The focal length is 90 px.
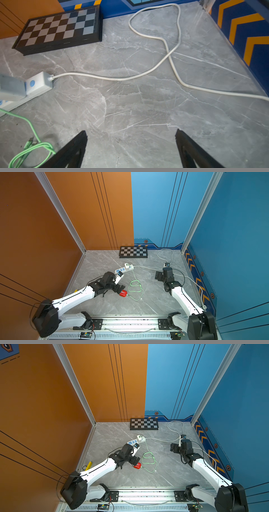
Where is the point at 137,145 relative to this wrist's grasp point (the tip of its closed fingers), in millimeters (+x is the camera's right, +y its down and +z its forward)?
(12, 78, 109)

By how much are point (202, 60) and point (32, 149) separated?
487 millimetres

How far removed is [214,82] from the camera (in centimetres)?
23.8

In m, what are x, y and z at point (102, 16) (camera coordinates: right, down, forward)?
(-0.124, -0.265, 0.405)

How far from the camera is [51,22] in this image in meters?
0.371

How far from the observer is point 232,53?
0.265m

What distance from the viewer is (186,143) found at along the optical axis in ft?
0.260

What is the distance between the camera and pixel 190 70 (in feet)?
0.850

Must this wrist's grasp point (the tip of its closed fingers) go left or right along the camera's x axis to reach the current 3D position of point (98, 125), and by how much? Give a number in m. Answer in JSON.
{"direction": "left", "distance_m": 0.081}

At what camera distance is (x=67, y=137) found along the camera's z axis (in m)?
0.228

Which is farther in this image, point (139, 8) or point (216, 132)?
point (139, 8)

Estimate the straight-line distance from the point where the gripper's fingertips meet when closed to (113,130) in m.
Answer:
0.145

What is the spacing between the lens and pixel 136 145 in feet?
0.670

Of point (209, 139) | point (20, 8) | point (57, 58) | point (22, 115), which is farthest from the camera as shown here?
point (20, 8)

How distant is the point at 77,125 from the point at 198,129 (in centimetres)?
28.1

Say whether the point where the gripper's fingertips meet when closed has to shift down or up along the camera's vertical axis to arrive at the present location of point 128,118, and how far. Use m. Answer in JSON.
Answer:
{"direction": "down", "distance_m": 0.031}

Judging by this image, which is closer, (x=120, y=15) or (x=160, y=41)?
(x=160, y=41)

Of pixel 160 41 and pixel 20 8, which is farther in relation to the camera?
pixel 20 8

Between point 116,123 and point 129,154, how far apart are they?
6.6 centimetres

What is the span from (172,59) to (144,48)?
94mm

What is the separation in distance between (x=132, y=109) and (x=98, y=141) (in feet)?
0.331

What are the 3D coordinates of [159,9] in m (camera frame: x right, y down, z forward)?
(0.113, -0.271, 0.380)

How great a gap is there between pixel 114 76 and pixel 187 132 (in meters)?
0.223

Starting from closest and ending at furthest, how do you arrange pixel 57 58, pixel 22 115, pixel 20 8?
pixel 22 115 < pixel 57 58 < pixel 20 8

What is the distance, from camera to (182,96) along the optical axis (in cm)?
23.5

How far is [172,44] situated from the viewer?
11.87 inches

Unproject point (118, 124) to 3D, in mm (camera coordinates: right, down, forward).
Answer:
(-31, 94, 226)
